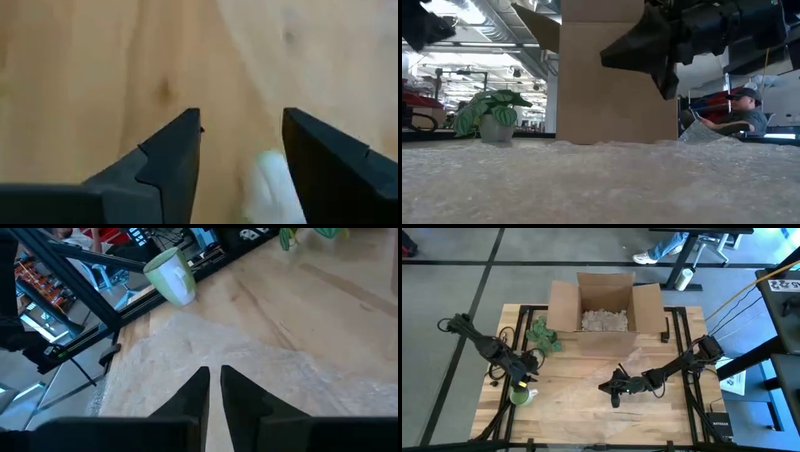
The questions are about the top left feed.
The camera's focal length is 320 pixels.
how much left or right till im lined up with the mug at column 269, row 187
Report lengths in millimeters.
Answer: That's 43 mm to the right.
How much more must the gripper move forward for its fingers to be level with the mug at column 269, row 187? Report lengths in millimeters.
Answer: 116 mm or so.
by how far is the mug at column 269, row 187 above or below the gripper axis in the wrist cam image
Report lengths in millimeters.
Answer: Move 127 mm down.
